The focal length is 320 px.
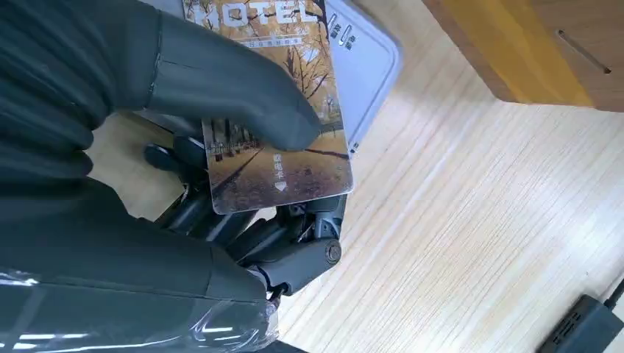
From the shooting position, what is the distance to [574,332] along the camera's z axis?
10.29 inches

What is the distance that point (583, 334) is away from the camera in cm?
26.2

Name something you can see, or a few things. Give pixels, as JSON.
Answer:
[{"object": "sensor", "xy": [371, 66]}, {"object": "card", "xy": [288, 161]}]
